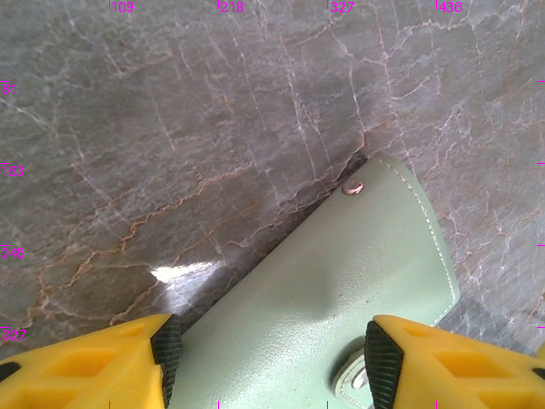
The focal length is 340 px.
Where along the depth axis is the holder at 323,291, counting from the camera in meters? 0.100
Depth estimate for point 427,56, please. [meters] 0.114
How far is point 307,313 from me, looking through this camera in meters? 0.099
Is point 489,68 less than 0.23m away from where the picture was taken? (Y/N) Y
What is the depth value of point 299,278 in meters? 0.098
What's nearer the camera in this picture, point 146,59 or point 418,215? point 146,59
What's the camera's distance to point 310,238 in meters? 0.101
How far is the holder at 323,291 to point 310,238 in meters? 0.016
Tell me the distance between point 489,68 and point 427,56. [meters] 0.038
